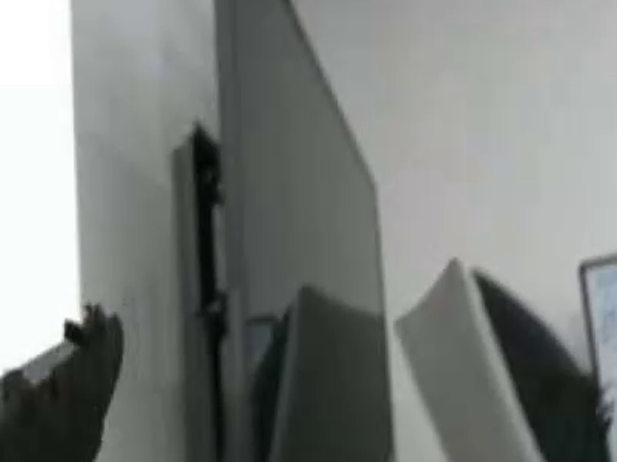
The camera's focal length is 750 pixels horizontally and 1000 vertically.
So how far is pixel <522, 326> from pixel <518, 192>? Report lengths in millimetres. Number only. 1163
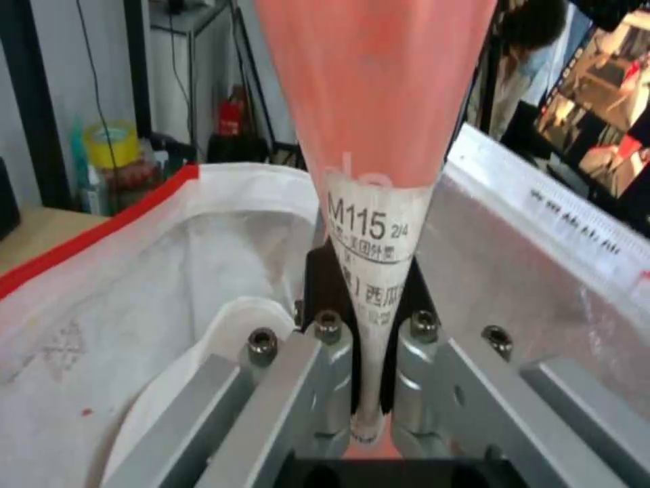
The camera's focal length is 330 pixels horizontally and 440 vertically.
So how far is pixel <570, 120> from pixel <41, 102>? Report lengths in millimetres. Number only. 1529
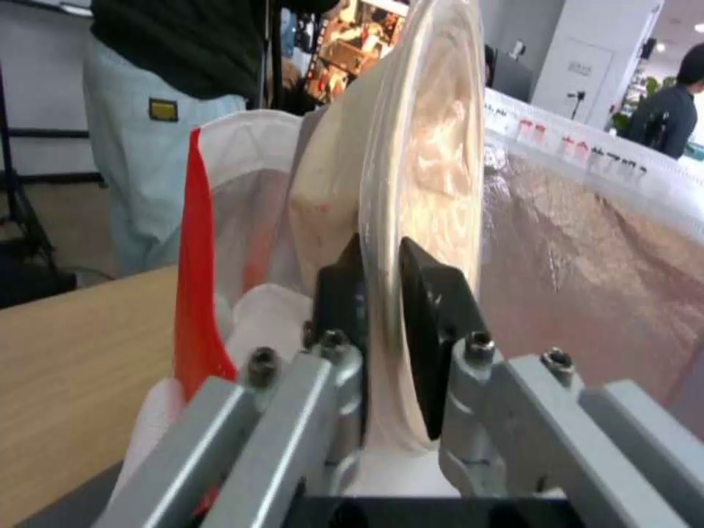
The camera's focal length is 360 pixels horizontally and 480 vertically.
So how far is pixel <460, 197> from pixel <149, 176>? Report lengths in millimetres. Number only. 704
